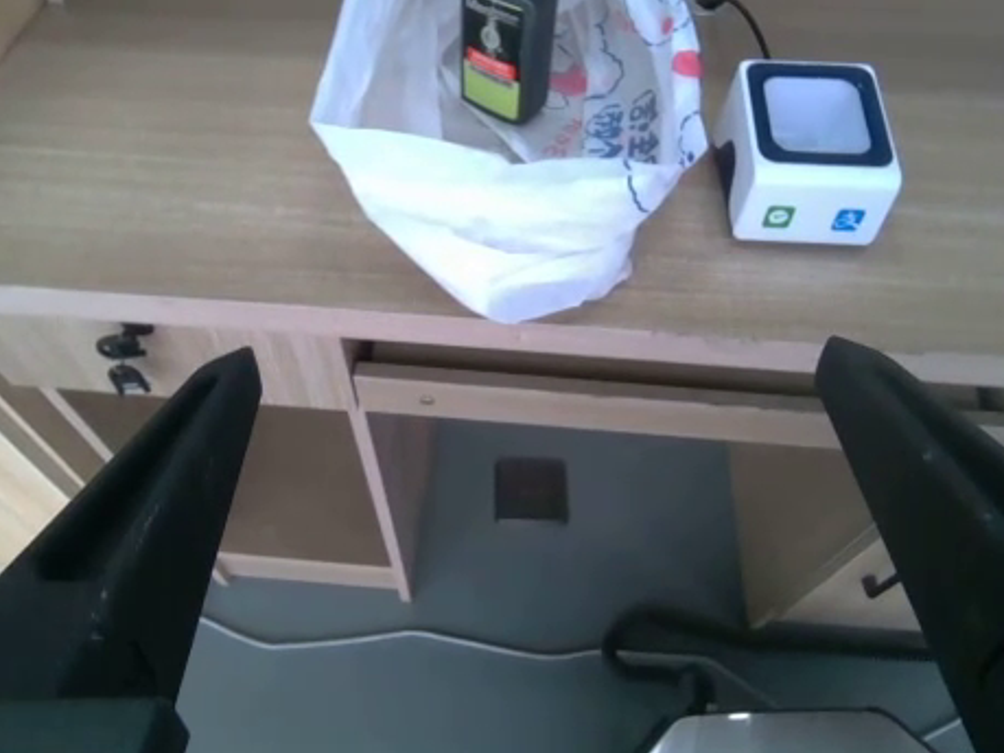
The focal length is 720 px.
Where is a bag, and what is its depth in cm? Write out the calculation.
Location: (515, 206)
Edge pixels: (331, 156), (698, 156)
Size in pixels = 698 - 331 = 367 px
Physical size ~ 21.1 cm
Distance = focal length * physical size / size in pixels = 720 * 21.1 / 367 = 41.4 cm
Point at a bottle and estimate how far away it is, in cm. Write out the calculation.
Location: (495, 82)
Edge pixels: (462, 58), (550, 58)
Size in pixels = 550 - 462 = 88 px
Physical size ~ 6.2 cm
Distance = focal length * physical size / size in pixels = 720 * 6.2 / 88 = 50.7 cm
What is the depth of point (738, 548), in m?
1.063
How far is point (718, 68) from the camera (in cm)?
58.2
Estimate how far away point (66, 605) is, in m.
0.077
